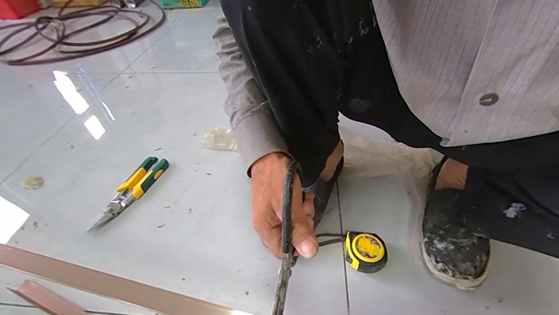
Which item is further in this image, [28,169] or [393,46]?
[28,169]

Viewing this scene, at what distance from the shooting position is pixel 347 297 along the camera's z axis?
40.0 centimetres

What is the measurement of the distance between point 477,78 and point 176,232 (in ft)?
1.679

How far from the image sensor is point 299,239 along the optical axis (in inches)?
9.81

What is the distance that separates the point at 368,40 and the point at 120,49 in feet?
4.402

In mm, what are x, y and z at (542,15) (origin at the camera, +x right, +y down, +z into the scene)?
(145, -78, 141)

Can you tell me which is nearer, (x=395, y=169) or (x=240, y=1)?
(x=240, y=1)

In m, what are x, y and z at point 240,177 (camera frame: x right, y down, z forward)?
(-0.091, 0.046, 0.597)

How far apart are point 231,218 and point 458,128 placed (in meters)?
0.421

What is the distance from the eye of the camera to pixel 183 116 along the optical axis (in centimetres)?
77.0

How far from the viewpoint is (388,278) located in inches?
16.61

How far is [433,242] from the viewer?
1.374ft

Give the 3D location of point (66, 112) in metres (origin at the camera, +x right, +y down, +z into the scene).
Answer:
(-0.754, -0.160, 0.903)

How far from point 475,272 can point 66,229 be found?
746 mm

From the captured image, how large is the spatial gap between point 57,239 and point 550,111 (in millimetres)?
729

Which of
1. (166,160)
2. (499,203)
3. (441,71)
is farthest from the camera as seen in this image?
(166,160)

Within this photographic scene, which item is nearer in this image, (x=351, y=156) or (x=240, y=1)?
(x=240, y=1)

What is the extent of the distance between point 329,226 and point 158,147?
486 millimetres

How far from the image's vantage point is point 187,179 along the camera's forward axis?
0.596 meters

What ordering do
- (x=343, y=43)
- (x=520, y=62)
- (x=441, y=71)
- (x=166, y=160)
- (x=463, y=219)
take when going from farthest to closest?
(x=166, y=160) → (x=463, y=219) → (x=343, y=43) → (x=441, y=71) → (x=520, y=62)

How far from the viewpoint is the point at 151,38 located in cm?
126.0

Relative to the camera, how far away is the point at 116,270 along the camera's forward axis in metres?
0.445

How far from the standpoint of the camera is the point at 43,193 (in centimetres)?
59.9
